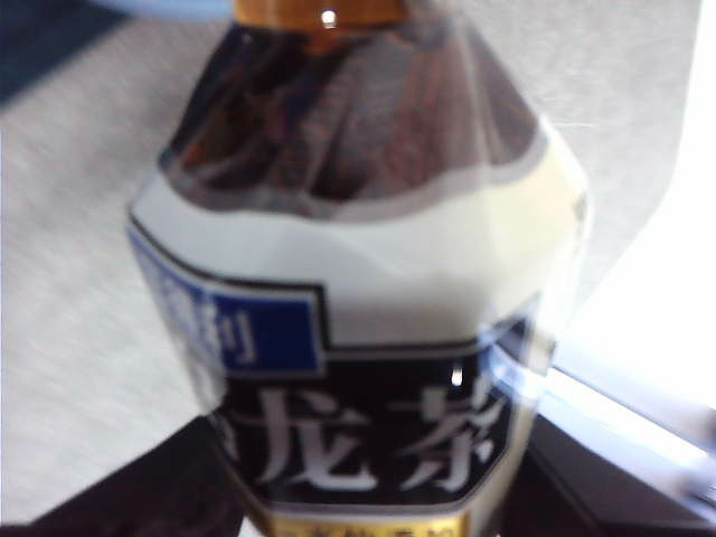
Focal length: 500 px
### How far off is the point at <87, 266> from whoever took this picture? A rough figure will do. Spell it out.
Twenty centimetres

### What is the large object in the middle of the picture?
It is a bottle of tea with a black, white and blue label.

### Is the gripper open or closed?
Open, around an object.

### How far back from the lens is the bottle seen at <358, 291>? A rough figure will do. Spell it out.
Six centimetres

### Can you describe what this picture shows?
A blurry close-up shows a dark brown bottle with Chinese writing on its label, between dark gripper fingers at the bottom edge, with a light grey surface behind it.

